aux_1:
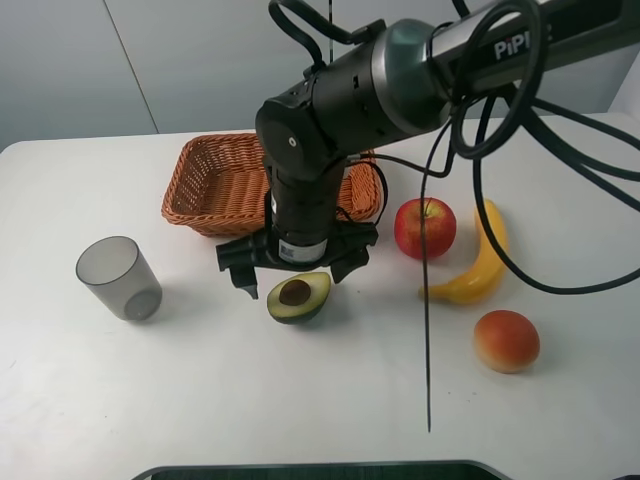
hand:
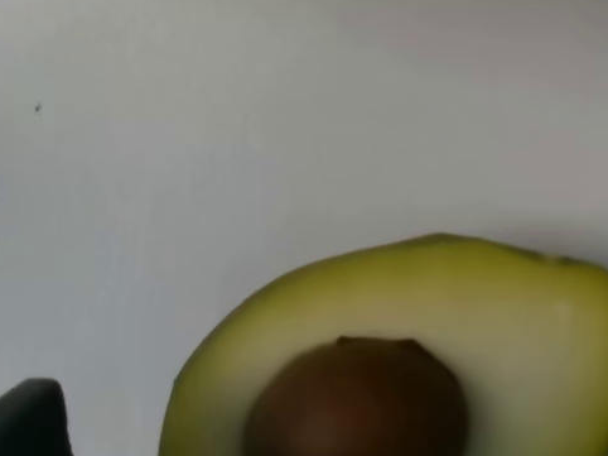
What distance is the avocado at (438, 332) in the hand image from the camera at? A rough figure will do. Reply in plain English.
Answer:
The camera is separated from the avocado at (438, 332) in the hand image by 13 cm.
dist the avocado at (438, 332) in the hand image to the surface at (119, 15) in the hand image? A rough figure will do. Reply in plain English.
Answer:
From the avocado at (438, 332) in the hand image to the surface at (119, 15) in the hand image it is 9 cm.
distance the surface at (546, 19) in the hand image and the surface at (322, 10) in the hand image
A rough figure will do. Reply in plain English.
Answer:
In the real scene, the surface at (546, 19) in the hand image and the surface at (322, 10) in the hand image are separated by 4 cm, point to point.
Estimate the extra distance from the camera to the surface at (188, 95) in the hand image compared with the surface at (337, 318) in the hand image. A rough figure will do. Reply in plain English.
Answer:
Depth-wise, the surface at (188, 95) in the hand image exceeds the surface at (337, 318) in the hand image by 2 cm.
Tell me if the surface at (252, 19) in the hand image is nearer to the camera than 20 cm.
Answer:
Yes
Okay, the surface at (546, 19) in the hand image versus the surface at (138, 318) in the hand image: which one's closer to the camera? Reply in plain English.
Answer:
In the depth comparison of the surface at (546, 19) in the hand image and the surface at (138, 318) in the hand image, the closer one is the surface at (546, 19) in the hand image.
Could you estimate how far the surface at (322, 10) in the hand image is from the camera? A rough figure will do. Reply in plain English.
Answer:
The photo places the surface at (322, 10) in the hand image at a depth of 15 cm.
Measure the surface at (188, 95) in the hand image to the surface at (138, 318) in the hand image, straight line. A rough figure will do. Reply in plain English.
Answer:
The distance separating the surface at (188, 95) in the hand image and the surface at (138, 318) in the hand image is roughly 5 cm.
